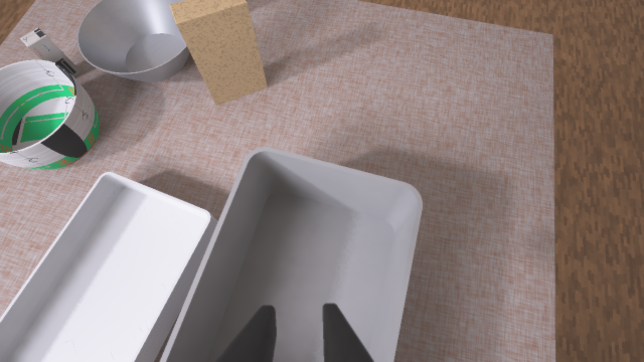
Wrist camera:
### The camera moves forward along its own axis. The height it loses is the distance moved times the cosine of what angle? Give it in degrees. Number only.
22

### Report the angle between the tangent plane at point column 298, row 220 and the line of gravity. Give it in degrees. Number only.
90

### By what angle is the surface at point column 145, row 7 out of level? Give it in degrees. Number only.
60

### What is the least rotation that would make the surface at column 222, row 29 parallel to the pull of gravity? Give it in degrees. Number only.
0

